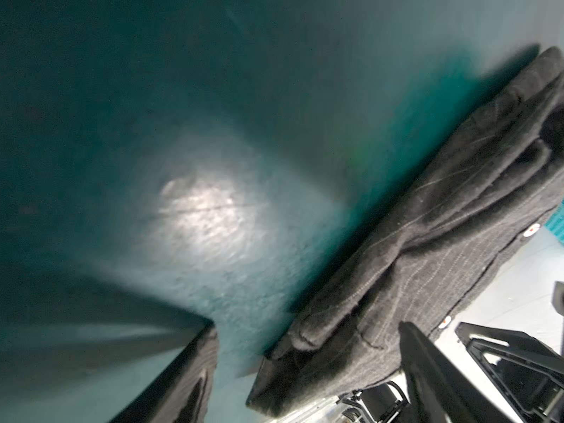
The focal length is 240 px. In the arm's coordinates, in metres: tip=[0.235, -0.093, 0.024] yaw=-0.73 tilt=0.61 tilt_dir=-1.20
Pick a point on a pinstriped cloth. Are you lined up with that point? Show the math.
Pinstriped cloth: at (496, 181)
Where the gripper would land if lowered straight down: (279, 298)
Gap right in the image ≈ 0.101 m
Gap up in the image ≈ 0.038 m
Image right, in the arm's axes = (cos(yaw), sin(yaw)) = (cos(-0.73), sin(-0.73)) = (0.745, -0.667)
Image up, in the arm's axes = (-sin(yaw), cos(yaw)) = (0.667, 0.745)
Move = gap right × image right + gap up × image up = 0.101 × (0.745, -0.667) + 0.038 × (0.667, 0.745) = (0.101, -0.039) m
Target = tip + move = (0.235, -0.093) + (0.101, -0.039) = (0.336, -0.132) m
Distance to move = √(0.101² + (-0.039)²) = 0.108 m
Lined up (within 0.02 m)? 0.108 ≥ 0.02, so no
